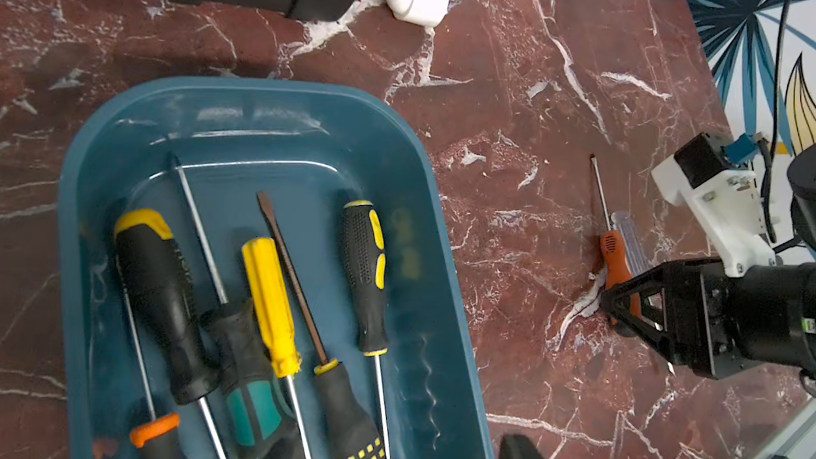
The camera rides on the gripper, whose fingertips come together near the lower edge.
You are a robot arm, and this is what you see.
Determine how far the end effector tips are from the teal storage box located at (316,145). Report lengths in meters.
0.19 m

